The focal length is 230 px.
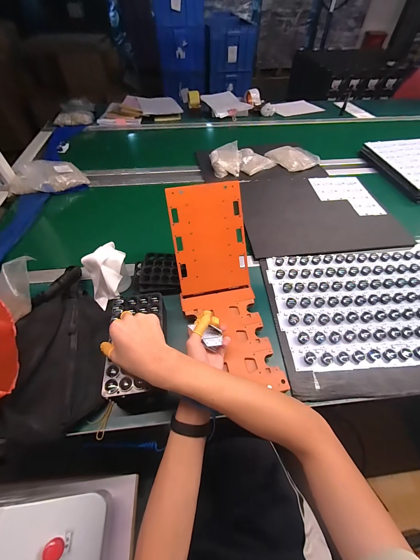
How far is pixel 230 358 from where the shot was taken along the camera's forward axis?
459 mm

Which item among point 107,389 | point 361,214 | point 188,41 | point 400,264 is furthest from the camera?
point 188,41

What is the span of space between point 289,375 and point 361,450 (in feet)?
2.04

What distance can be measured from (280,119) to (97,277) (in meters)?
1.34

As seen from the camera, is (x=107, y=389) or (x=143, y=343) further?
(x=107, y=389)

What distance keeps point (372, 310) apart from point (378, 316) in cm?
2.0

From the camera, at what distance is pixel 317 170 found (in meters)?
0.93

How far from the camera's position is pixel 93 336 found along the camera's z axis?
506mm

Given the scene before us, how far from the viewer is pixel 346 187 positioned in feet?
2.74

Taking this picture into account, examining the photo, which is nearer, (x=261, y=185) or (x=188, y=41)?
(x=261, y=185)

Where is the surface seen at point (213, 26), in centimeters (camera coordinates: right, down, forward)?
(3.1, -195.1, 180.4)

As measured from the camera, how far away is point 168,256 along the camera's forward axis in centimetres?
61.4

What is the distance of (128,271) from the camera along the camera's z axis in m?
0.60

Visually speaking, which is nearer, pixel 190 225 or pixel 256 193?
pixel 190 225

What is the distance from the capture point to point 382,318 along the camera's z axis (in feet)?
1.74

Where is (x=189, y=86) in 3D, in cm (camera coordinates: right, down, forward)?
(-18.0, -172.8, 208.6)

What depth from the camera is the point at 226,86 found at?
6.909ft

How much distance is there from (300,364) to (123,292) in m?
0.44

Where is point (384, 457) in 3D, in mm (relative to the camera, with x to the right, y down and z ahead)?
(587, 598, 786)

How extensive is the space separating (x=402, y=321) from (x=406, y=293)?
0.08 metres

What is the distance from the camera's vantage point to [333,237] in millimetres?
671

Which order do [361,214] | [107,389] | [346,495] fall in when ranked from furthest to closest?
[361,214] → [107,389] → [346,495]

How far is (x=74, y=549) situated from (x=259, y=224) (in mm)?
798
